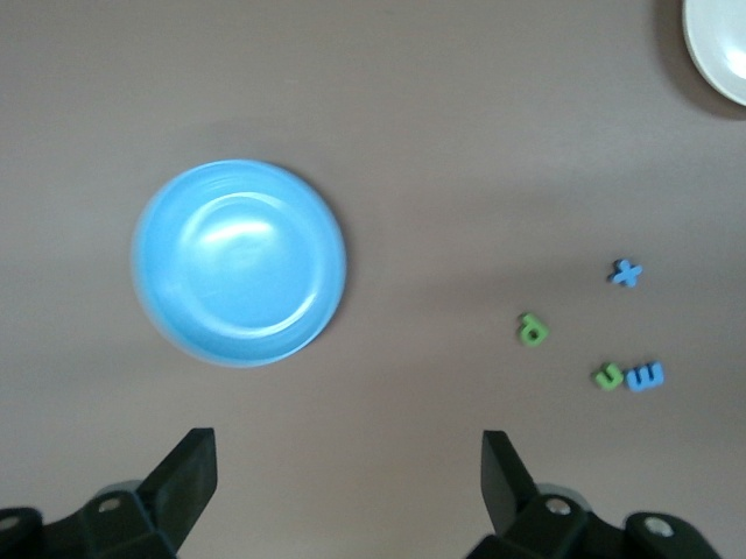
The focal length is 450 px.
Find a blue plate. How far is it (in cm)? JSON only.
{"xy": [239, 267], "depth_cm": 45.4}
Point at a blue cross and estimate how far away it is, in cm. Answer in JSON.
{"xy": [627, 273], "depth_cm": 45.9}
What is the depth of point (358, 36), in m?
0.421
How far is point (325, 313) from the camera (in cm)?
44.5
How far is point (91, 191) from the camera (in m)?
0.442
